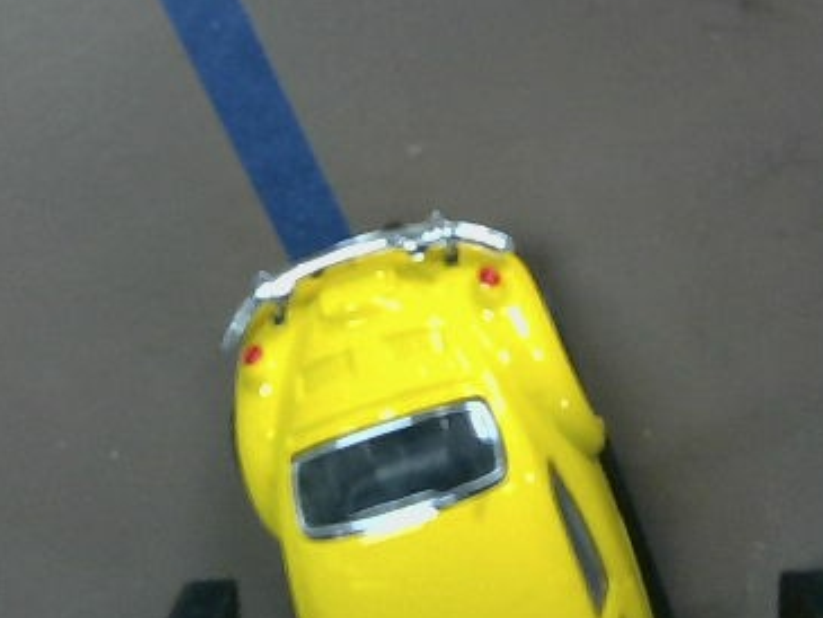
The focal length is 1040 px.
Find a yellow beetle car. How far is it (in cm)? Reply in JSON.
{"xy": [418, 431], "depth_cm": 12.1}
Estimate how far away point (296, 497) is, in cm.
12.3
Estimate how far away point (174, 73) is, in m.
0.146
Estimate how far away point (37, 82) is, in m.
0.148
